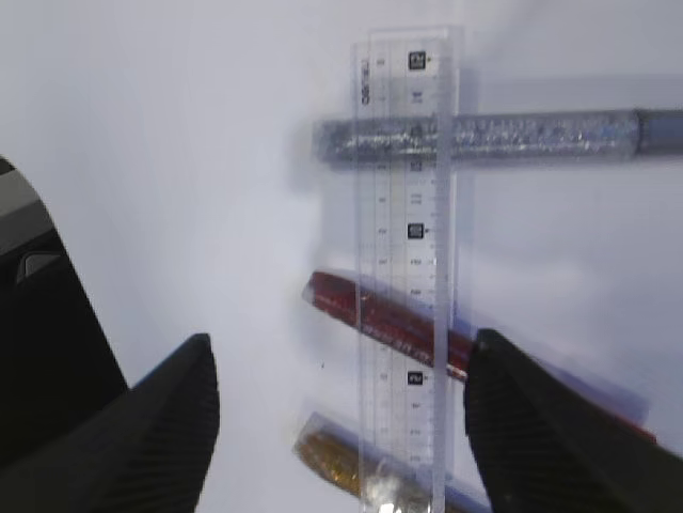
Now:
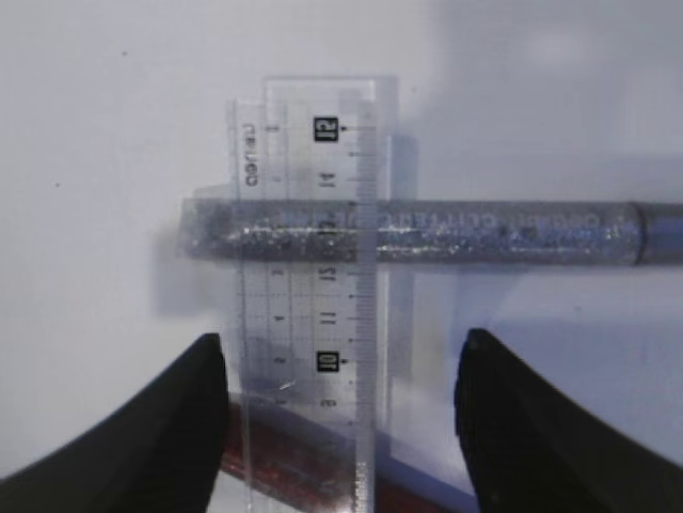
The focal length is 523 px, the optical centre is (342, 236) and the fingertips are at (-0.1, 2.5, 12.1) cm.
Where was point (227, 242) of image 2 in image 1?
[347, 147]
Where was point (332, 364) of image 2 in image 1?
[418, 233]
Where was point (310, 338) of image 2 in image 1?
[403, 213]
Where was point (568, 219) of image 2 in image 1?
[586, 120]
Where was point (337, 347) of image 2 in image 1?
[422, 220]
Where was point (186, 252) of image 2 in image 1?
[317, 158]
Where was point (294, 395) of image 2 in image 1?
[391, 256]
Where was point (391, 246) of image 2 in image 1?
[460, 146]
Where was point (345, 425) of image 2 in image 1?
[427, 277]
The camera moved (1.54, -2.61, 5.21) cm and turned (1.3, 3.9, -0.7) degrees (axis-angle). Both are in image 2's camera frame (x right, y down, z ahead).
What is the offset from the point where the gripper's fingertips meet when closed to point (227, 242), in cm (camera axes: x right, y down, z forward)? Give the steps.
In image 1: (347, 147)
Lens distortion: small
Without the rotation = (347, 147) rotated by (-1.3, -3.9, 0.7) degrees = (312, 159)
Parallax in x = 312 - 227 = 85 px
Pixels from centre = 312 - 342 = -30 px
Depth = (focal length * move right - pixels from centre * move ahead) / parallax = (523 * 1.54 - (-30) * 5.21) / 85 = (805.42 - (-156.3)) / 85 = 961.72 / 85 = 11.3 cm
Right of the camera = (x - centre x) * depth / focal length = (227 - 342) * 11.3 / 523 = -2.5 cm
Down from the camera = (y - centre y) * depth / focal length = (242 - 236) * 11.3 / 523 = 0.1 cm
Offset = (right, down, depth) - fingertips = (-2.5, 0.1, 11.3) - (-0.1, 2.5, 12.1) = (-2.4, -2.4, -0.8) cm
Is that point where the fingertips would close? no
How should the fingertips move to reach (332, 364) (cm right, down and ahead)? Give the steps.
In image 1: (418, 233)
Lens distortion: small
Without the rotation = (418, 233) rotated by (-1.3, -3.9, 0.7) degrees = (382, 246)
Parallax in y = 246 - 364 = -118 px
Pixels from centre = 246 - 236 = 10 px
Depth = (focal length * move down - pixels from centre * move ahead) / parallax = (523 * (-2.61) - 10 * 5.21) / (-118) = (-1365.03 - 52.1) / (-118) = -1417.13 / (-118) = 12.0 cm
Right of the camera = (x - centre x) * depth / focal length = (332 - 342) * 12.0 / 523 = -0.2 cm
Down from the camera = (y - centre y) * depth / focal length = (364 - 236) * 12.0 / 523 = 2.9 cm
Offset = (right, down, depth) - fingertips = (-0.2, 2.9, 12.0) - (-0.1, 2.5, 12.1) = (-0.1, 0.4, -0.1) cm
Is that point where the fingertips would close? yes
